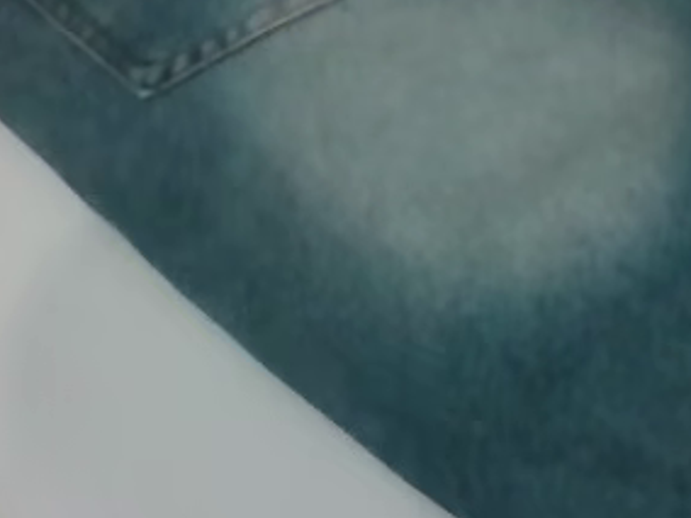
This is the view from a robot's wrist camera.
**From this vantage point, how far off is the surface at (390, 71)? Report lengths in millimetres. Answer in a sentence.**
It's roughly 348 millimeters from the lens.

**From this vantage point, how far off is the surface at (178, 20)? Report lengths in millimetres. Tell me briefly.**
399 millimeters from the camera.

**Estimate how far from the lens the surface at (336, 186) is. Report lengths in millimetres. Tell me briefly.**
Roughly 341 millimeters.

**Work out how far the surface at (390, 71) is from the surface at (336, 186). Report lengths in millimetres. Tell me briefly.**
About 31 millimeters.

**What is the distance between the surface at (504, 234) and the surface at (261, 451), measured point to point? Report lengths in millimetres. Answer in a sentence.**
It comes to 72 millimeters.

